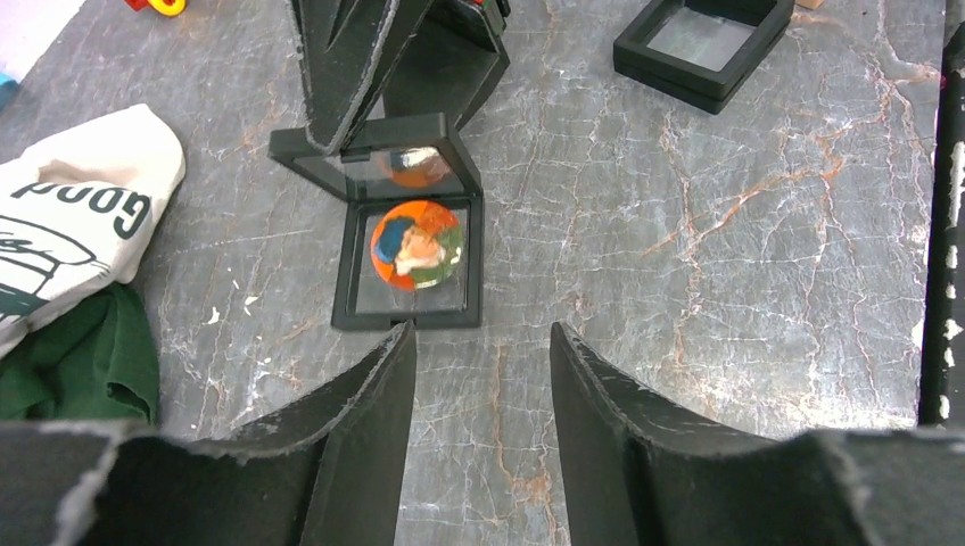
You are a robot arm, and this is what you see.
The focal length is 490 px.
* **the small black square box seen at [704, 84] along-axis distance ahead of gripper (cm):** 16
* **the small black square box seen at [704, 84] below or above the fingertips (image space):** above
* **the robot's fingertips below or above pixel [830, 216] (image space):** below
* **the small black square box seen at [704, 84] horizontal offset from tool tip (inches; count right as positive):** +5
